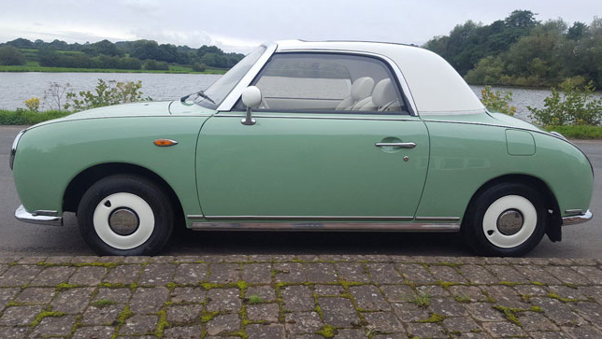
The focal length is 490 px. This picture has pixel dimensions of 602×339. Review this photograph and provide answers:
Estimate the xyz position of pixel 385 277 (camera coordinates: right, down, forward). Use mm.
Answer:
(533, 683, 3095)

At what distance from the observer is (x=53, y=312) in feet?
8.36

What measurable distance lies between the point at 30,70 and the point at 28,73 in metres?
0.28

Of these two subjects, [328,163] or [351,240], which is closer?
[328,163]

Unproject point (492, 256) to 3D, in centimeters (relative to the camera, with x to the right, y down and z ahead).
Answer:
(149, 68, 384)

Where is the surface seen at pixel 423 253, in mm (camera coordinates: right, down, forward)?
(1006, 688, 4025)

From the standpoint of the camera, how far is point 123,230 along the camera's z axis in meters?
3.53

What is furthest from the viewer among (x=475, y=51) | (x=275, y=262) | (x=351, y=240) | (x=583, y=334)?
(x=475, y=51)

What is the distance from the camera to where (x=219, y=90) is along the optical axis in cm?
395

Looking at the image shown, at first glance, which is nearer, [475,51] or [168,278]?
[168,278]

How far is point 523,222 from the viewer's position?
3.79 metres

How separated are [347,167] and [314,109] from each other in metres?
0.54

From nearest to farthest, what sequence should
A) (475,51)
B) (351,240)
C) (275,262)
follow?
(275,262) < (351,240) < (475,51)

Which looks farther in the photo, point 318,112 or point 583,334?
point 318,112

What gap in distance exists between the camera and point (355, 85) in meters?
4.13

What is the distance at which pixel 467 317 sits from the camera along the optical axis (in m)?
2.67

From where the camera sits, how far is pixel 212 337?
2.36m

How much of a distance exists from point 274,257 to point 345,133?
1014 millimetres

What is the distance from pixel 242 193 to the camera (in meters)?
3.52

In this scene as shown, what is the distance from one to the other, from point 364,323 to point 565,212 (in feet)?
7.12

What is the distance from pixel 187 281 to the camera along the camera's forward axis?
9.66 ft

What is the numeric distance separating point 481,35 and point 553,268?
3158cm

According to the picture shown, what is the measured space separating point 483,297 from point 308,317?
1081 millimetres
